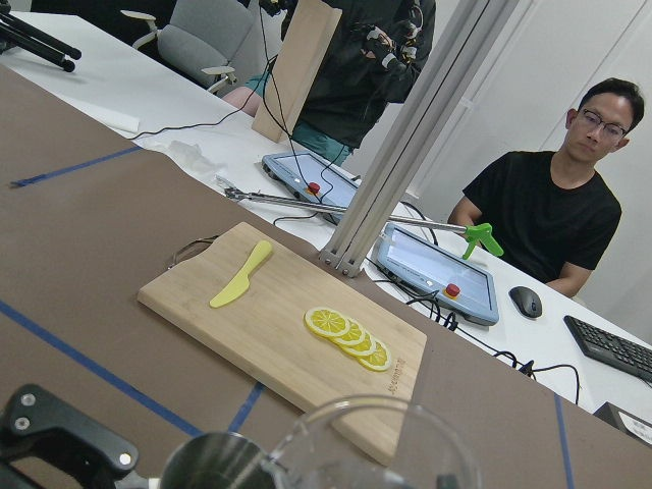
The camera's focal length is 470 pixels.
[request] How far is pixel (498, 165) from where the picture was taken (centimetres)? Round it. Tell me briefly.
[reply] 168cm from the camera.
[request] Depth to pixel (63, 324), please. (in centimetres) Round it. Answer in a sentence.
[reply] That's 47cm.
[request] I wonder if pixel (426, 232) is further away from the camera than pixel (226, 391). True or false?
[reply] true
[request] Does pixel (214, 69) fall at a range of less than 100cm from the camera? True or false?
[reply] false
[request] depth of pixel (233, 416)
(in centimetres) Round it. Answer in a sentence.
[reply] That's 47cm.
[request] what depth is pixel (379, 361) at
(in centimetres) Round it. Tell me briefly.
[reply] 59cm.
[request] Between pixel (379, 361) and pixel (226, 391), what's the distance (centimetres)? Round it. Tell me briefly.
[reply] Estimated: 20cm.
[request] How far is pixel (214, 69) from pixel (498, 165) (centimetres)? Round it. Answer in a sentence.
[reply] They're about 133cm apart.
